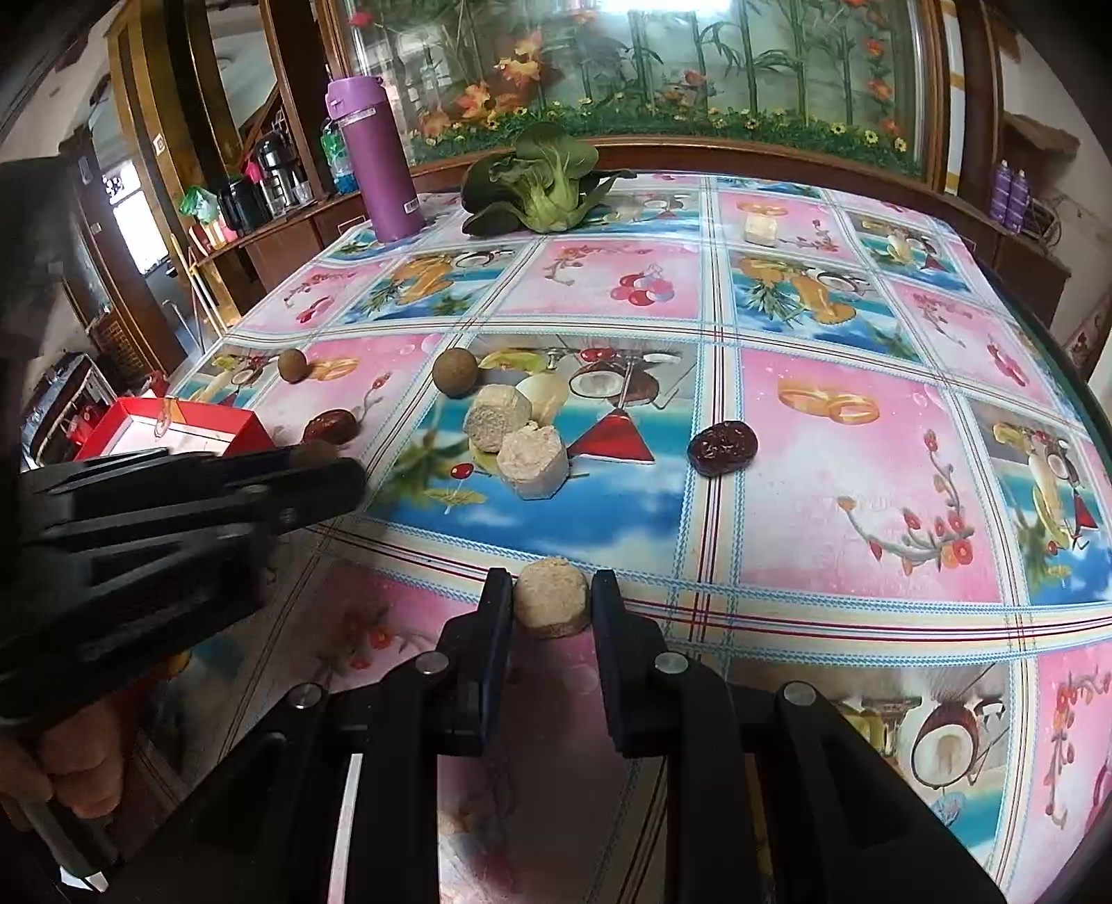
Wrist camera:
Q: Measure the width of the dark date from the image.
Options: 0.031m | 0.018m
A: 0.018m
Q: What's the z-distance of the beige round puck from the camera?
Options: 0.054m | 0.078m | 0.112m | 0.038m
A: 0.112m
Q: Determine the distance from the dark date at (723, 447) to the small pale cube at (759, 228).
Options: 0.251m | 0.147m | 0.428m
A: 0.251m
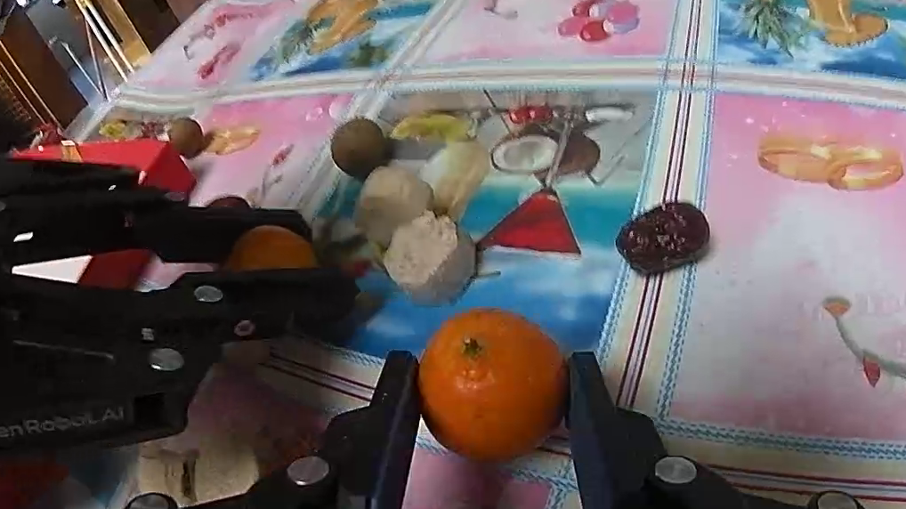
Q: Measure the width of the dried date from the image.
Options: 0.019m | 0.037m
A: 0.019m
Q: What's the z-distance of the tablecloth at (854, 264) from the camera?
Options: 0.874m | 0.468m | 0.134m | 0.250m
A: 0.134m
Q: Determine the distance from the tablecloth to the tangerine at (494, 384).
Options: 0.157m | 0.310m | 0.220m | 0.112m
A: 0.112m
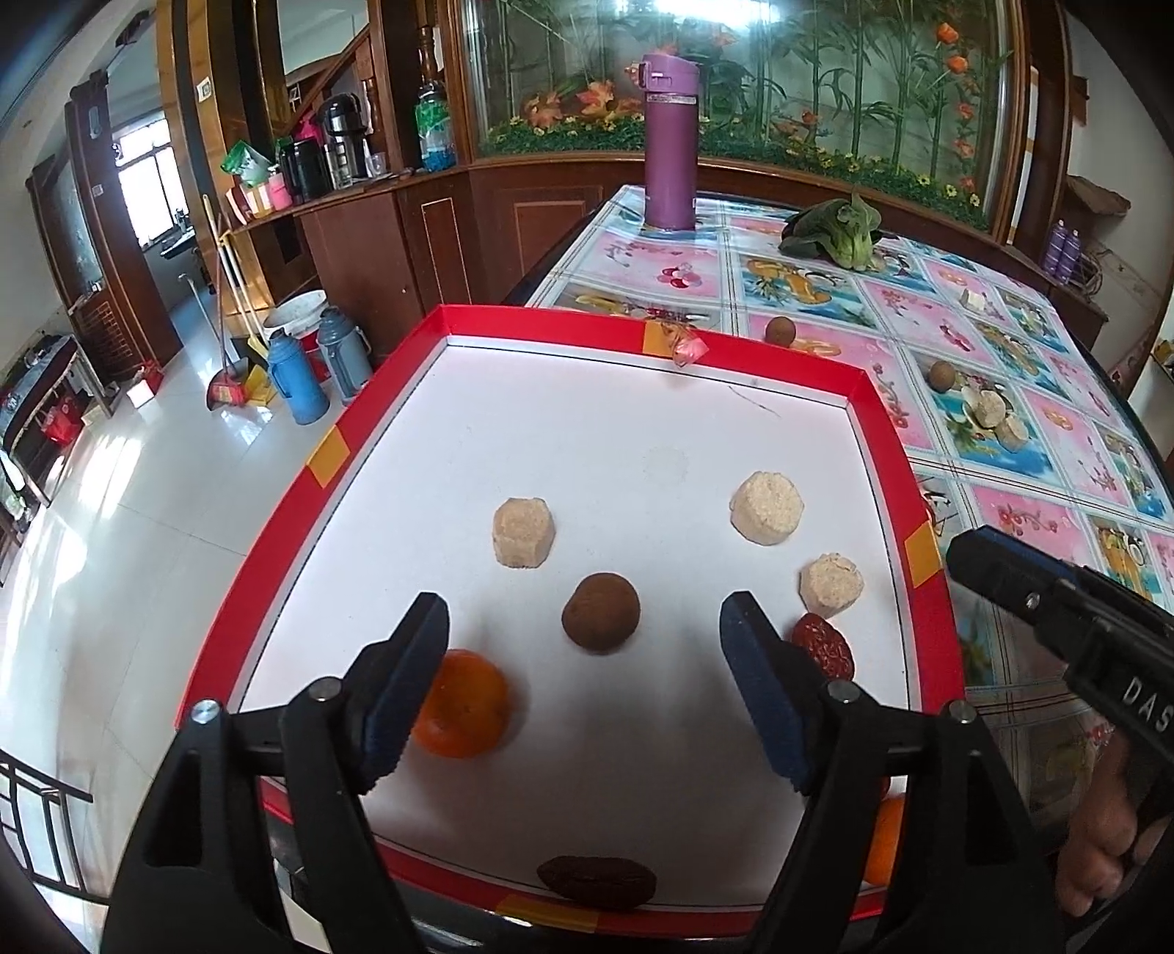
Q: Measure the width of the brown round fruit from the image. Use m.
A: 0.023m.
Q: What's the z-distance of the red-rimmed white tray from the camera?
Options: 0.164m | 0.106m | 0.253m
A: 0.253m
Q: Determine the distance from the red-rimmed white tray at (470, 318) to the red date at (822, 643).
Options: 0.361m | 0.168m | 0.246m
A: 0.246m
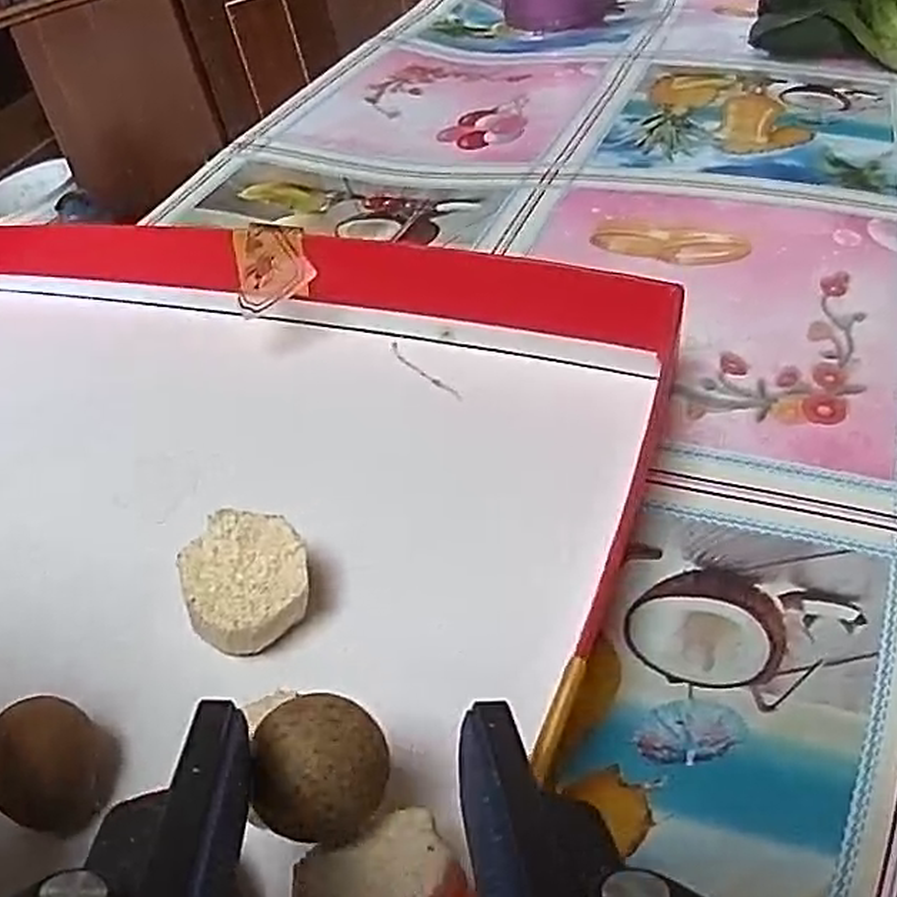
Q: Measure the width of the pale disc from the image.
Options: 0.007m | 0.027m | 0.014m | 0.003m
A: 0.027m
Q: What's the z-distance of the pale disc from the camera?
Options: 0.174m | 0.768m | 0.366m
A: 0.174m
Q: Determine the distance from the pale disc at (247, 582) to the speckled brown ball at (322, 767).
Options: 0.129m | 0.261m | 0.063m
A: 0.063m
